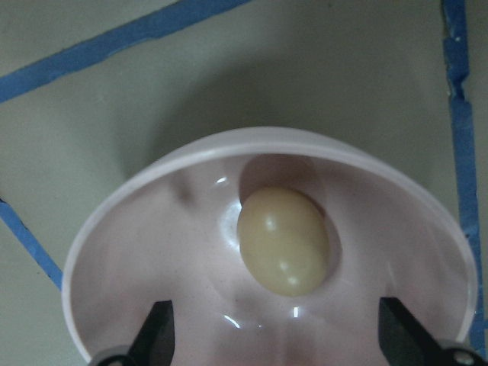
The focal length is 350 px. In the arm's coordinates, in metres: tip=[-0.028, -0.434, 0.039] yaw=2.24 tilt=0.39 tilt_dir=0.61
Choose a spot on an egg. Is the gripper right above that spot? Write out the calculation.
Egg: at (282, 234)
Spot straight below the gripper: (272, 293)
Gap right in the image ~ 0.003 m
Gap up in the image ~ 0.032 m
Image right, in the arm's axes = (cos(yaw), sin(yaw)) = (cos(2.24), sin(2.24)) = (-0.620, 0.784)
Image up, in the arm's axes = (-sin(yaw), cos(yaw)) = (-0.784, -0.620)
Move = gap right * image right + gap up * image up = 0.003 * (-0.620, 0.784) + 0.032 * (-0.784, -0.620) = (-0.027, -0.017) m
Goal = tip + move = (-0.028, -0.434) + (-0.027, -0.017) = (-0.055, -0.451) m
Distance to move = sqrt((-0.027)**2 + (-0.017)**2) = 0.032 m
Lined up (within 0.02 m)? 0.032 >= 0.02, so no
